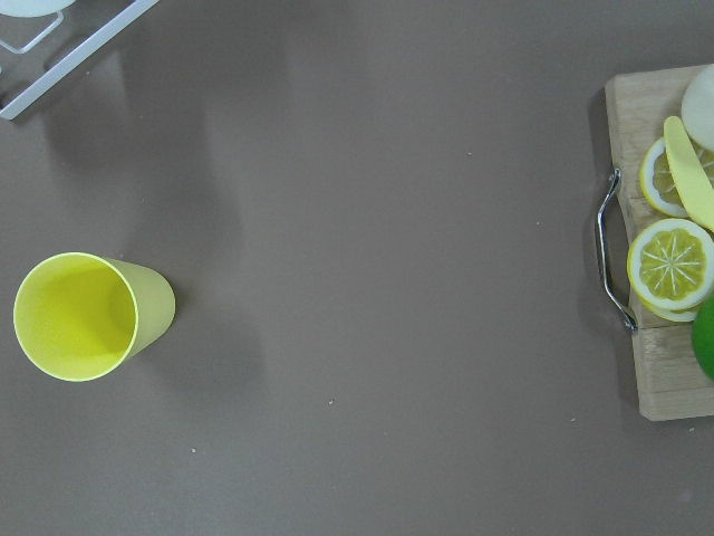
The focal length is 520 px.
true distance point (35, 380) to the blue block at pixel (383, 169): can't see any blue block
point (711, 24) depth estimate: 363 mm
real distance the yellow cup at pixel (84, 315) to point (589, 338): 357 mm
point (527, 264) depth value: 373 mm
